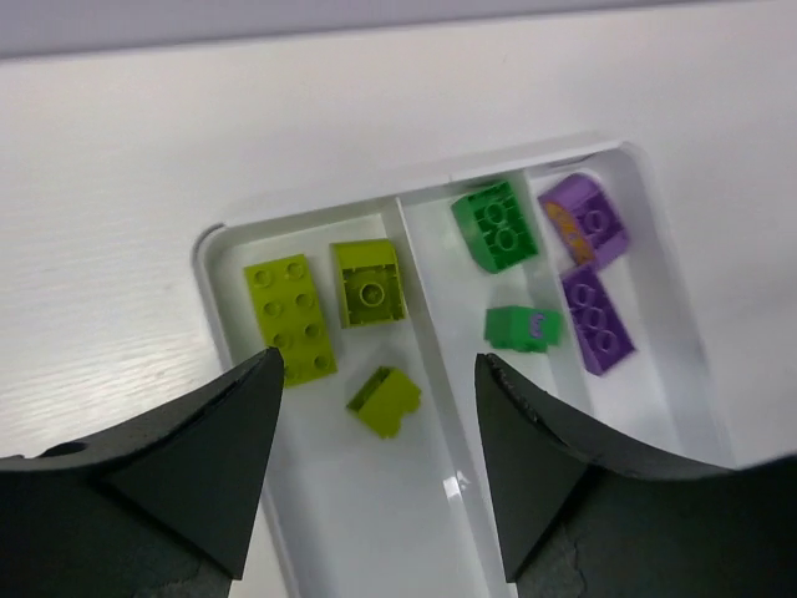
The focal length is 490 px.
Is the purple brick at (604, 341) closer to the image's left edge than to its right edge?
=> no
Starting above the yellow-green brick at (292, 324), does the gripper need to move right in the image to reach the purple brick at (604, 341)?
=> yes
